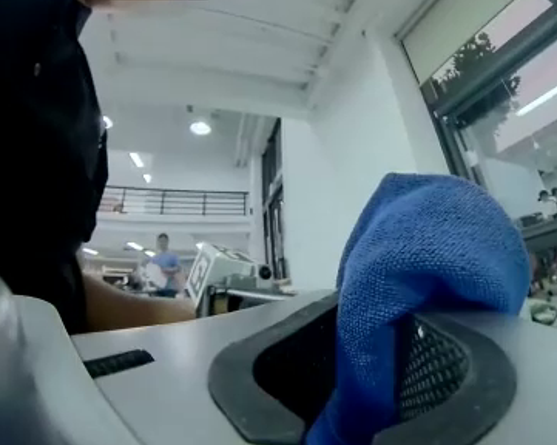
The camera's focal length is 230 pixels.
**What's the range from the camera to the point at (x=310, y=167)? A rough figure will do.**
That's 237 centimetres.

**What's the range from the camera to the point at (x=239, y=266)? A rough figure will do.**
That's 31 centimetres.

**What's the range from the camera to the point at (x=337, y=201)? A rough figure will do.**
That's 180 centimetres.

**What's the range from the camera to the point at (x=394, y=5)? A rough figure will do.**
That's 96 centimetres.

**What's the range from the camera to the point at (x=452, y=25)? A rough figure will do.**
That's 75 centimetres.

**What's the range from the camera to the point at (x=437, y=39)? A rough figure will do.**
That's 88 centimetres.

